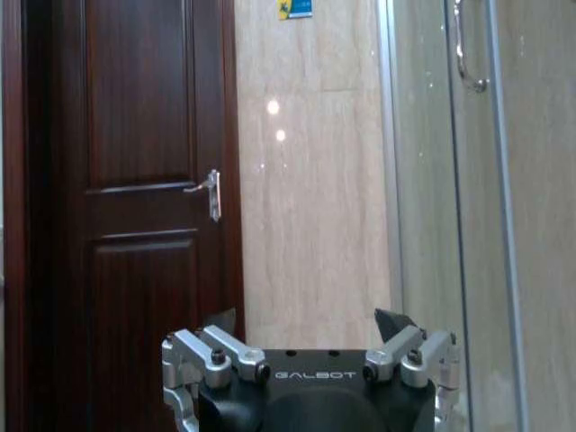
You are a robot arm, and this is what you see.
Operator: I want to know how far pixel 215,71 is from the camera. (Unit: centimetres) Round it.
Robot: 114 cm
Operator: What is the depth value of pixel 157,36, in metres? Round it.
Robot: 1.15 m
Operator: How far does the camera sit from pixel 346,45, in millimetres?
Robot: 1045 mm
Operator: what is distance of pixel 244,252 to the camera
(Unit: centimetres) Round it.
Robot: 101 cm
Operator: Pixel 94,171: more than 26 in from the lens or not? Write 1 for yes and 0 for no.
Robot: 1
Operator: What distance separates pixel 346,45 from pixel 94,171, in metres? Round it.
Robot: 1.03 m
